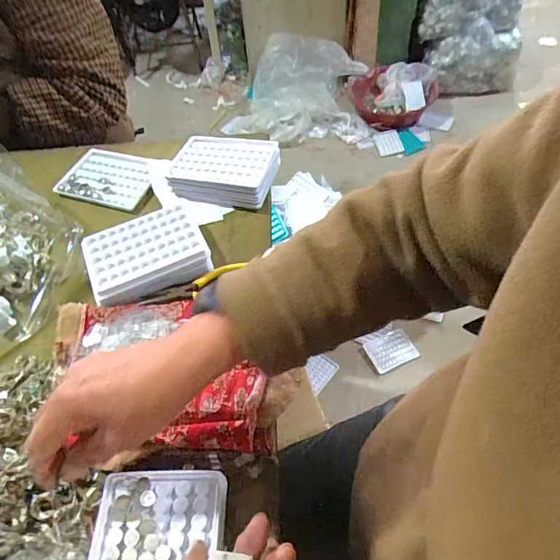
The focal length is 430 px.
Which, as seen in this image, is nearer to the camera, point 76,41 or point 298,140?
point 76,41

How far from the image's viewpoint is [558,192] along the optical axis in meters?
0.171

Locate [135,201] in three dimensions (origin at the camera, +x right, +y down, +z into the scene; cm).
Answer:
(-19.0, -10.4, 56.5)

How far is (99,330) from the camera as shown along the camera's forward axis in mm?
430

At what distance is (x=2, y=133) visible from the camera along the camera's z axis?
0.701 m

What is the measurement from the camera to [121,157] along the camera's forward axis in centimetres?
61.2

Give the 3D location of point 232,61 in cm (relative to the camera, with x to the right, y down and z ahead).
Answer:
(-22.8, -105.8, 207.1)

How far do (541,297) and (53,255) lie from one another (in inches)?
20.21

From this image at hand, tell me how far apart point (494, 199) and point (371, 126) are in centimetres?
164.6

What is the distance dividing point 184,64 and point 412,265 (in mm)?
2248

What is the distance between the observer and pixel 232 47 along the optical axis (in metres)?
2.003

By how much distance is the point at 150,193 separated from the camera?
1.876ft

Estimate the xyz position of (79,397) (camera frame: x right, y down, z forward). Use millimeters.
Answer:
(-129, 76, 276)

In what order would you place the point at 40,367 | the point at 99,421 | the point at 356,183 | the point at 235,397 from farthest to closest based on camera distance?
the point at 356,183
the point at 40,367
the point at 235,397
the point at 99,421

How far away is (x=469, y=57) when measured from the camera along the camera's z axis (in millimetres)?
1711

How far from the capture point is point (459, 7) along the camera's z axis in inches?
64.07

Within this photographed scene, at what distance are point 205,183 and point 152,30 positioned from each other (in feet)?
6.302

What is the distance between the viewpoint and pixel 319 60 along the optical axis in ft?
5.982

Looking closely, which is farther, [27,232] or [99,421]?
[27,232]

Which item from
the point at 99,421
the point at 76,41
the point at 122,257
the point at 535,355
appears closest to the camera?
the point at 535,355

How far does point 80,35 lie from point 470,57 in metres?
1.552

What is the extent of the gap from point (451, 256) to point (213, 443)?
0.810 ft
